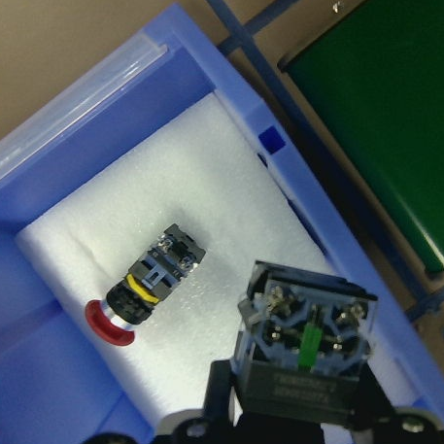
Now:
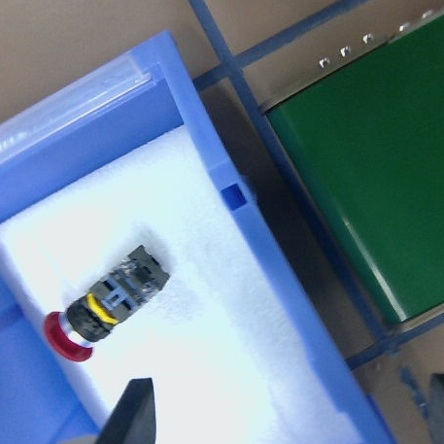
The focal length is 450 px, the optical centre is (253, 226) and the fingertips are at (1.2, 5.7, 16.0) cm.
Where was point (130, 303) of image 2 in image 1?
[169, 280]
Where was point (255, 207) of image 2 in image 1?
[294, 148]
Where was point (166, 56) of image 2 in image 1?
[180, 25]
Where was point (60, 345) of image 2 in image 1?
[103, 330]
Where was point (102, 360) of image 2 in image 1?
[143, 345]
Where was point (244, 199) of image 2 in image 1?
[282, 141]
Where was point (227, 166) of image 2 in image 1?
[262, 109]
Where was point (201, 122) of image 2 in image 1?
[229, 75]
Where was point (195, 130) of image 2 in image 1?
[223, 85]
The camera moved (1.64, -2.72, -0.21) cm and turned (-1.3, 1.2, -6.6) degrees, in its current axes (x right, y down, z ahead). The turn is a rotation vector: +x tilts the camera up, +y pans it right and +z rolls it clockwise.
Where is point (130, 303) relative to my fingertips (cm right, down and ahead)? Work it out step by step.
In image 1: (169, 280)
Lens distortion: small
Corrected for the turn = (169, 280) rotated by (1.3, -1.2, 6.6) degrees = (154, 259)
Disparity in y = 259 − 303 = -44 px
Pixels from centre = 259 − 226 = 33 px
Depth = (focal length × move down − pixels from centre × move ahead) ÷ disparity = (450 × (-2.72) − 33 × (-0.21)) ÷ (-44) = (-1224 − (-6.93)) ÷ (-44) = -1217.07 ÷ (-44) = 27.7 cm
Right of the camera = (x − centre x) × depth ÷ focal length = (130 − 253) × 27.7 ÷ 450 = -7.6 cm
Down from the camera = (y − centre y) × depth ÷ focal length = (303 − 226) × 27.7 ÷ 450 = 4.7 cm
From the fingertips = (right, down, depth) − fingertips = (-7.6, 4.7, 27.7) − (1.2, 5.7, 16.0) = (-8.8, -1.0, 11.7) cm
Would closing now pinch that exact spot? no
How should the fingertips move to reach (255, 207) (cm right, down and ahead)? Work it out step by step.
In image 1: (294, 148)
Lens distortion: small
Corrected for the turn = (294, 148) rotated by (1.3, -1.2, 6.6) degrees = (294, 142)
Disparity in y = 142 − 207 = -65 px
Pixels from centre = 142 − 226 = -84 px
Depth = (focal length × move down − pixels from centre × move ahead) ÷ disparity = (450 × (-2.72) − (-84) × (-0.21)) ÷ (-65) = (-1224 − 17.64) ÷ (-65) = -1241.64 ÷ (-65) = 19.1 cm
Right of the camera = (x − centre x) × depth ÷ focal length = (255 − 253) × 19.1 ÷ 450 = 0.1 cm
Down from the camera = (y − centre y) × depth ÷ focal length = (207 − 226) × 19.1 ÷ 450 = -0.8 cm
From the fingertips = (right, down, depth) − fingertips = (0.1, -0.8, 19.1) − (1.2, 5.7, 16.0) = (-1.1, -6.5, 3.1) cm
Would closing now pinch that exact spot? no
